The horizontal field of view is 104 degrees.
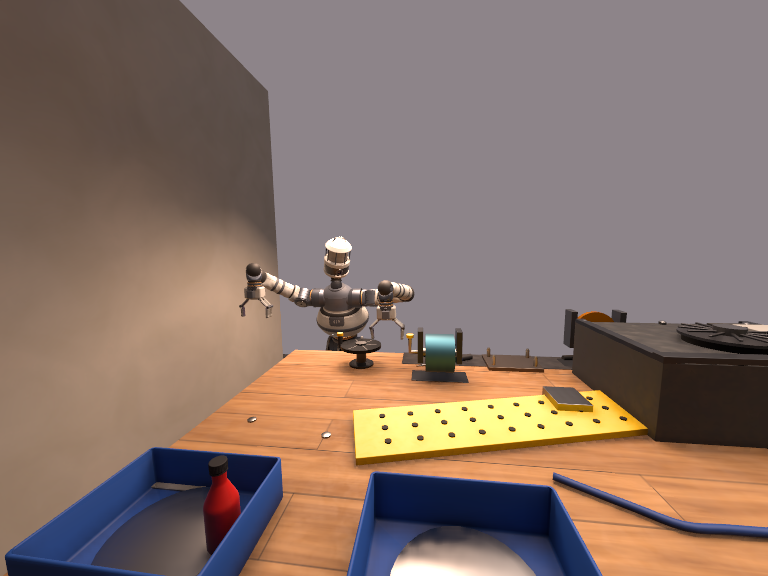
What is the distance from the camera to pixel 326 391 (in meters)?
1.097

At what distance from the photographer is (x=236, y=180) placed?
204.9 cm

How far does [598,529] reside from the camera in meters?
0.545

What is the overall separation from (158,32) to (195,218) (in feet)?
2.863

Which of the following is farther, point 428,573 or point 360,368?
point 360,368

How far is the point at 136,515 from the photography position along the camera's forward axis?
56.6 centimetres

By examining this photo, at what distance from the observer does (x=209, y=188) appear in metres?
1.790

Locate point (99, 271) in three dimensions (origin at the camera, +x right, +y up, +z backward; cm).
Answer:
(-112.1, 6.5, -118.4)

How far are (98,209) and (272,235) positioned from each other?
1.378 m

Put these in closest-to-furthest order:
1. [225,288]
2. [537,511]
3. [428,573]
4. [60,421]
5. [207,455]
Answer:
1. [428,573]
2. [537,511]
3. [207,455]
4. [60,421]
5. [225,288]

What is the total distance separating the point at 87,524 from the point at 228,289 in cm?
158.1

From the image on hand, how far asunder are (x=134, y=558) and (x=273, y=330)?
2.147 meters

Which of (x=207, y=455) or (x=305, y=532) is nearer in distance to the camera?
(x=305, y=532)

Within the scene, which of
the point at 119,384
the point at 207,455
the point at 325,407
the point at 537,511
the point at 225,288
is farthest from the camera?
the point at 225,288

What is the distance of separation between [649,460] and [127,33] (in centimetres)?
237.3

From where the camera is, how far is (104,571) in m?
0.399

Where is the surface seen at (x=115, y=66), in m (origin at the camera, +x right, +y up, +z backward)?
(-1.111, 0.917, -1.243)

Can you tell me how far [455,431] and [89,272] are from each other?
1.433 meters

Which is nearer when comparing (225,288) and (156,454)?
(156,454)

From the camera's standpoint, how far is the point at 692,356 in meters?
0.758

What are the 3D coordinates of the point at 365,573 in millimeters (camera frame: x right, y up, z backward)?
(-29, -445, -468)

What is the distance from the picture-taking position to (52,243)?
40.68 inches

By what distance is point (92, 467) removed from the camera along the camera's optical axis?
1161 mm
